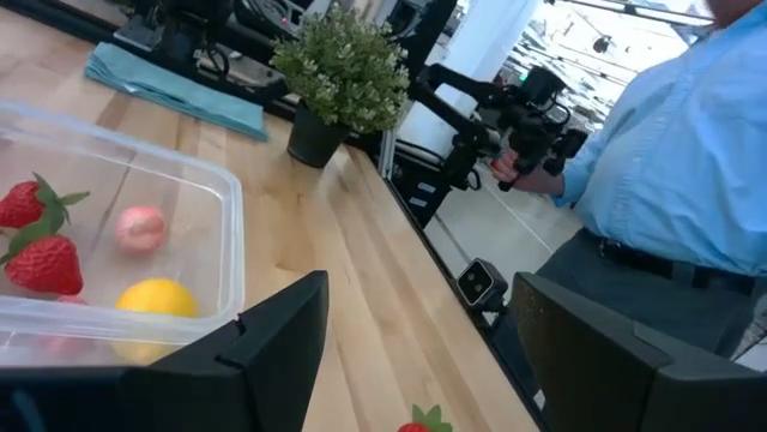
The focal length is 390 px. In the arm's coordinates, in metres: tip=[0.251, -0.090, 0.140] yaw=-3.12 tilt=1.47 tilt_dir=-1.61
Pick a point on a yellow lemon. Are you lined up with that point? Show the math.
Yellow lemon: at (158, 295)
Going straight down, the gripper lands: below the picture
Gap right in the picture: about -0.086 m
Gap up in the picture: about 0.084 m
Picture right, in the arm's axes = (cos(yaw), sin(yaw)) = (cos(-3.12), sin(-3.12)) = (-1.000, -0.022)
Picture up, in the arm's axes = (-sin(yaw), cos(yaw)) = (0.022, -1.000)
Move = gap right * picture right + gap up * picture up = -0.086 * (-1.000, -0.022) + 0.084 * (0.022, -1.000) = (0.088, -0.082) m
Goal = tip + move = (0.251, -0.090) + (0.088, -0.082) = (0.339, -0.172) m
Length of the move = sqrt(0.088^2 + (-0.082)^2) = 0.120 m
Lined up (within 0.02 m)? 0.120 >= 0.02, so no
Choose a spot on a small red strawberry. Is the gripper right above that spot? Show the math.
Small red strawberry: at (43, 268)
Going straight down, the gripper lands: below the picture
Gap right in the picture: about -0.149 m
Gap up in the picture: about 0.090 m
Picture right, in the arm's axes = (cos(yaw), sin(yaw)) = (cos(-3.12), sin(-3.12)) = (-1.000, -0.022)
Picture up, in the arm's axes = (-sin(yaw), cos(yaw)) = (0.022, -1.000)
Move = gap right * picture right + gap up * picture up = -0.149 * (-1.000, -0.022) + 0.090 * (0.022, -1.000) = (0.151, -0.087) m
Goal = tip + move = (0.251, -0.090) + (0.151, -0.087) = (0.402, -0.177) m
Length of the move = sqrt(0.151^2 + (-0.087)^2) = 0.174 m
Lined up (within 0.02 m)? 0.174 >= 0.02, so no
